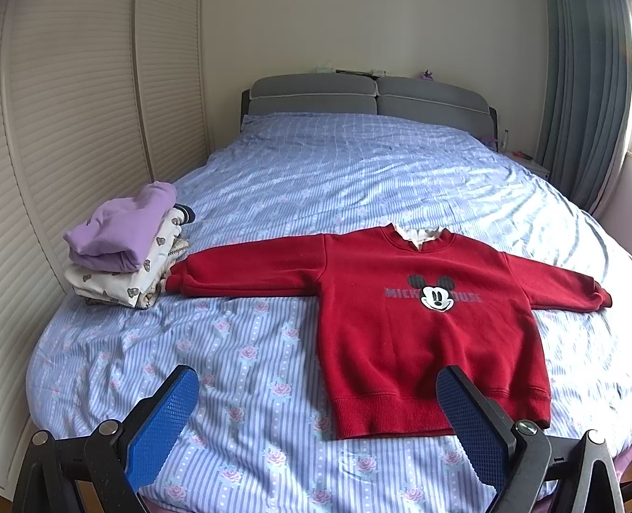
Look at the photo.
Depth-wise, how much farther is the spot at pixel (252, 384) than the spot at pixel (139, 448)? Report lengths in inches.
10.6 in
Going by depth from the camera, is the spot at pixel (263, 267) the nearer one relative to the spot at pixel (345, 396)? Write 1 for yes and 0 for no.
0
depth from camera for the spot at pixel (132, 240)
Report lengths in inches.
15.4 in
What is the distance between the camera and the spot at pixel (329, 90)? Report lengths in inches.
70.9 in
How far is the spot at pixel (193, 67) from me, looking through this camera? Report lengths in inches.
70.8 in
